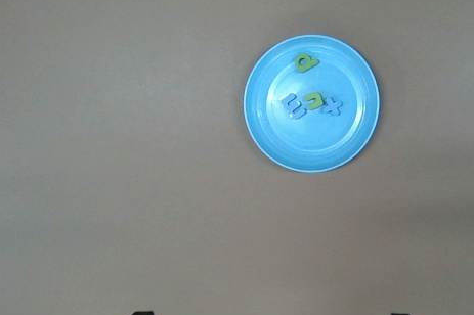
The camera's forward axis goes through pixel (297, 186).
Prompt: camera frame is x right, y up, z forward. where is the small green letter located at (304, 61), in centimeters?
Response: (1.1, 18.4, 58.6)

